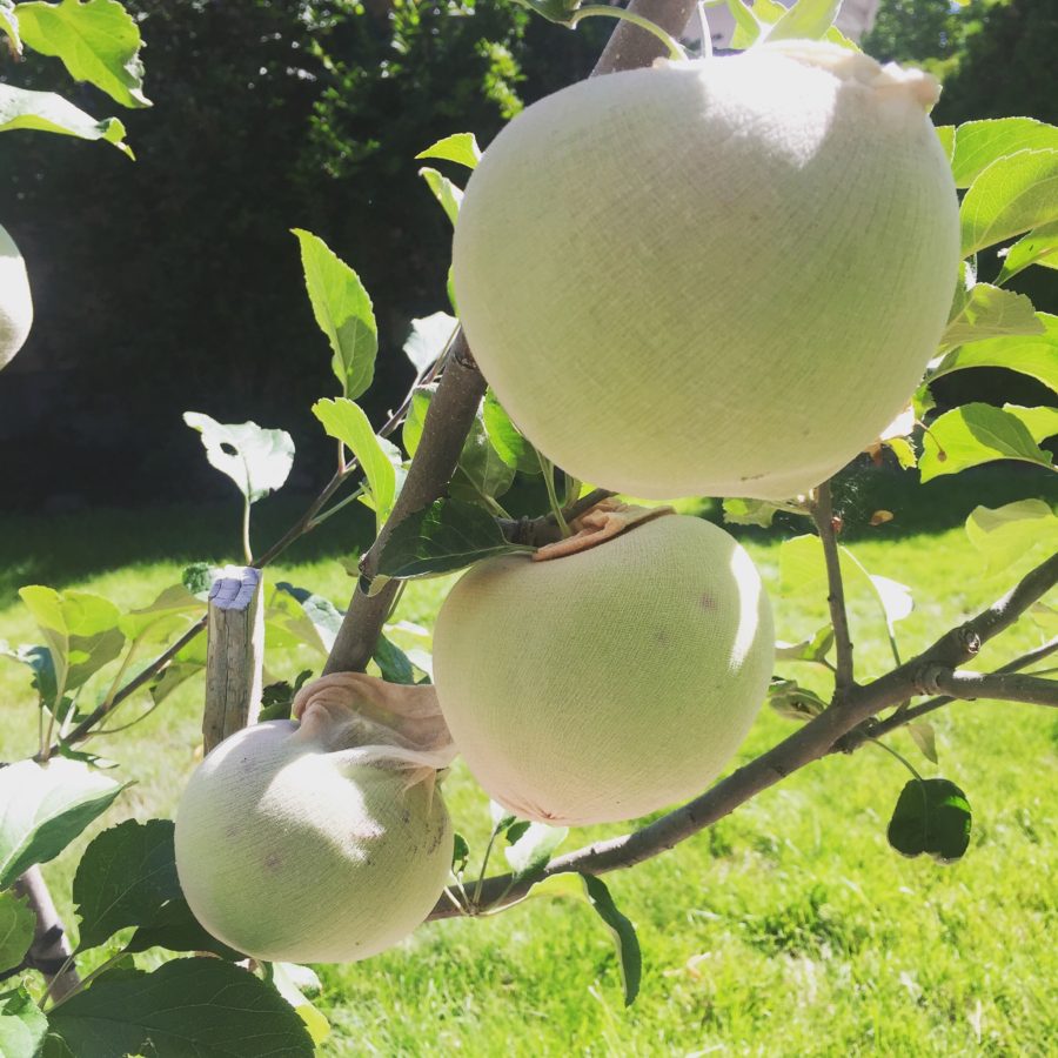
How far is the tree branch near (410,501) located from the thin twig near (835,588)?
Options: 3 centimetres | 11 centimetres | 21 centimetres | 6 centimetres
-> 21 centimetres
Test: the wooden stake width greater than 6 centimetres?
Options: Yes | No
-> No
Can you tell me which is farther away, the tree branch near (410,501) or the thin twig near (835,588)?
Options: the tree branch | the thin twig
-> the thin twig
